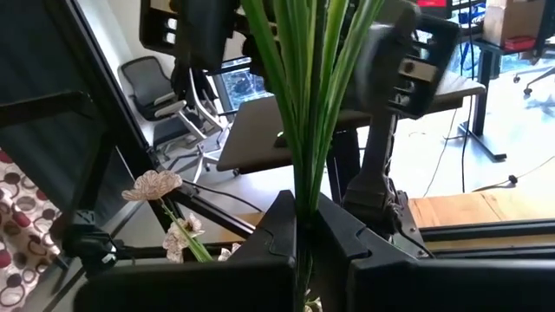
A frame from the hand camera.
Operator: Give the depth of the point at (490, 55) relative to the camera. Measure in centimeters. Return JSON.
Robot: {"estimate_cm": 200.1}
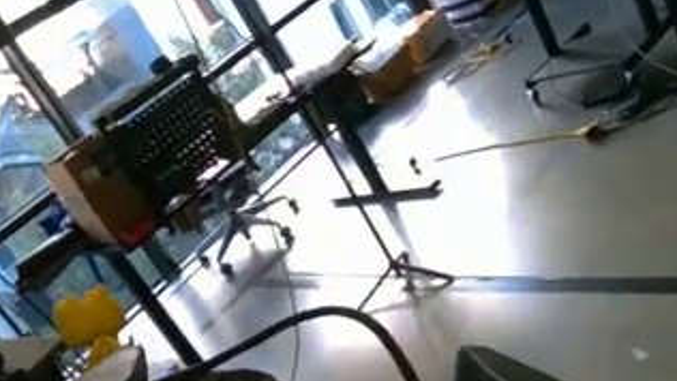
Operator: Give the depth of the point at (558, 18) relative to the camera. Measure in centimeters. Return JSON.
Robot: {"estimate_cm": 452.2}
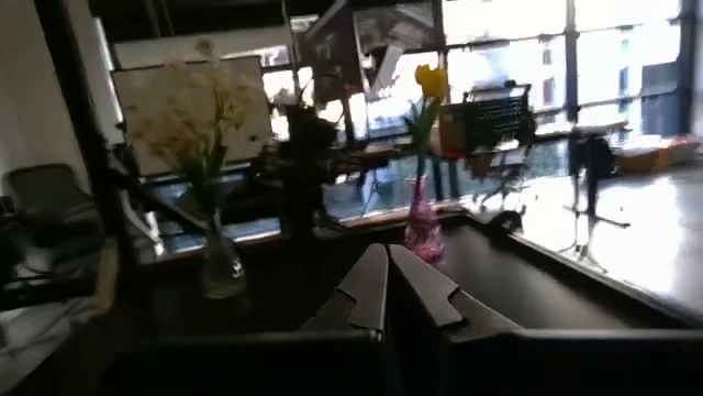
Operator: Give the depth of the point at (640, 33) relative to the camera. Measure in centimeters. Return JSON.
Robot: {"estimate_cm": 411.8}
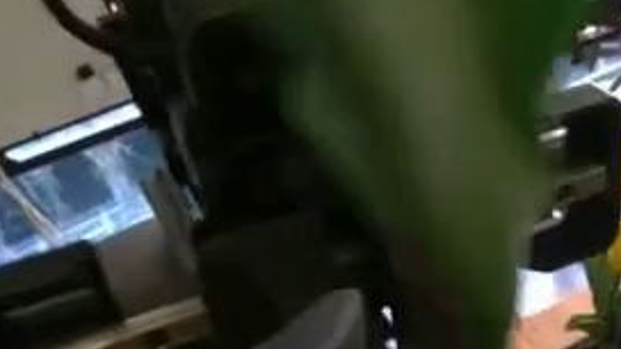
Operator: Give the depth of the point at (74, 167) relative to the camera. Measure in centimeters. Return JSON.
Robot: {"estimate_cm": 324.9}
